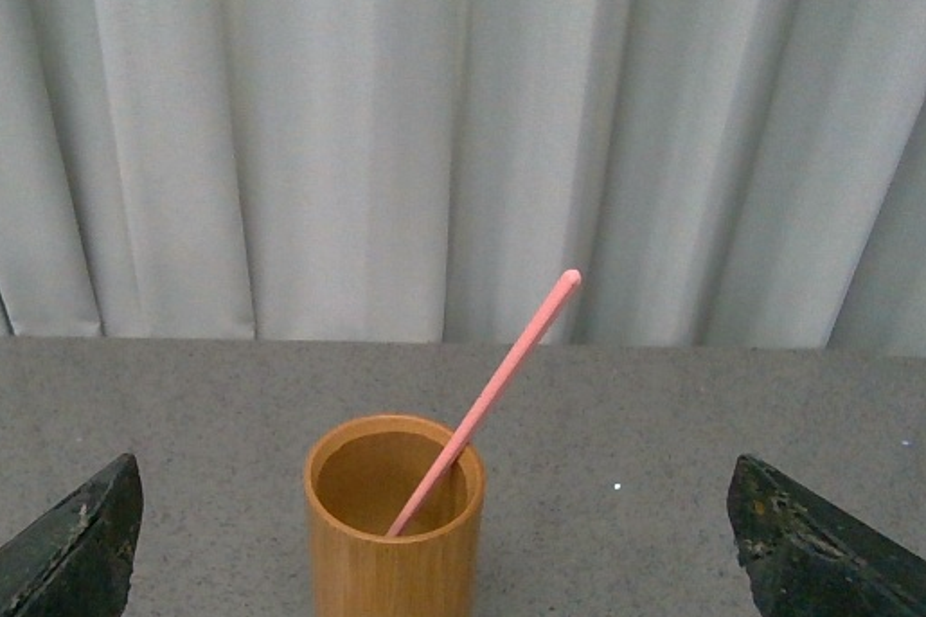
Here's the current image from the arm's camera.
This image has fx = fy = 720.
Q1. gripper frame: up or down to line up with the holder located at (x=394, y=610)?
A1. Move down.

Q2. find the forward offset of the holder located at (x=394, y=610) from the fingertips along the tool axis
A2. About 12.7 centimeters along the axis.

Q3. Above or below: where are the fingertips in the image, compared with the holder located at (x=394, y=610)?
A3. In the image, the fingertips are above the holder located at (x=394, y=610).

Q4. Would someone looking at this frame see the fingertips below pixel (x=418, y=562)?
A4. No.

